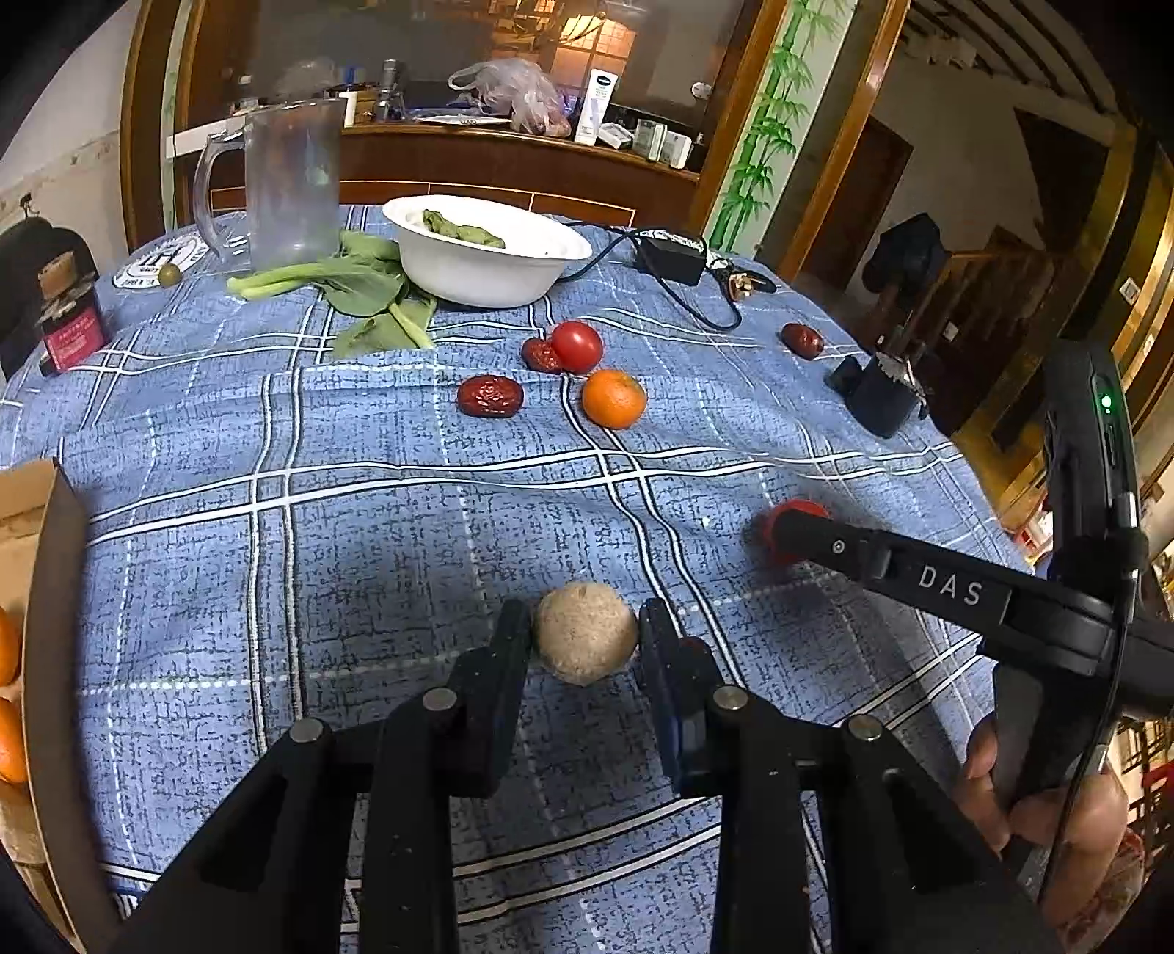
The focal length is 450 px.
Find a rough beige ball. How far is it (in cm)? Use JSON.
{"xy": [585, 630], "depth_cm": 11.7}
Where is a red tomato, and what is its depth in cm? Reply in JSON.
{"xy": [577, 343], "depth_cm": 24.7}
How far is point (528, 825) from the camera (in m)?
0.108
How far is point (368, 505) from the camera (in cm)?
16.5
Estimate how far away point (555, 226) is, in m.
0.316
